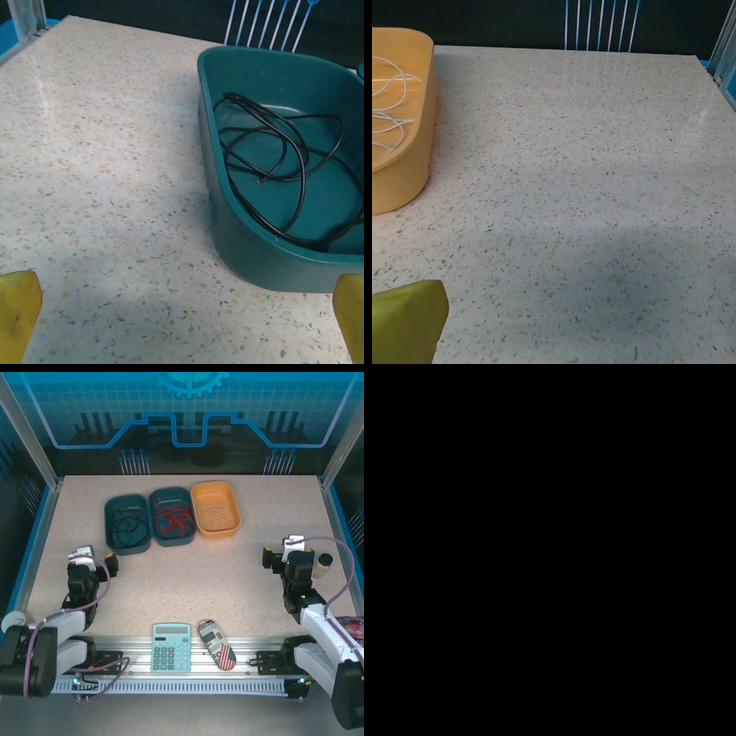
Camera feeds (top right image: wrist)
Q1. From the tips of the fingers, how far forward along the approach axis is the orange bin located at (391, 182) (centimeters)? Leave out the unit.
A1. 13.8

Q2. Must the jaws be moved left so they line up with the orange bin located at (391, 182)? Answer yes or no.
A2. yes

